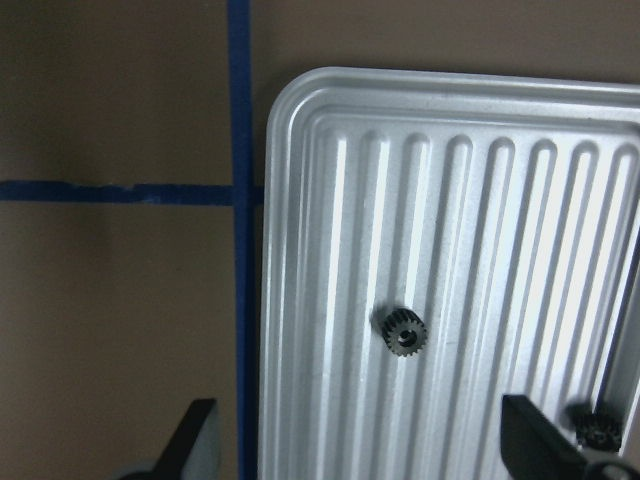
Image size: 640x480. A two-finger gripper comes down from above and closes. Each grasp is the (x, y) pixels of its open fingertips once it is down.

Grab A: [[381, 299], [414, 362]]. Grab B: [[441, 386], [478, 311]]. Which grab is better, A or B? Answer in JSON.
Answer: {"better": "A", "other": "misses"}

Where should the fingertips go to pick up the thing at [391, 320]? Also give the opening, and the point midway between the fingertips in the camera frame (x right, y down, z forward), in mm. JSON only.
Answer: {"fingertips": [[363, 345], [442, 314]], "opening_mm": 44, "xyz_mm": [42, 47, 241]}

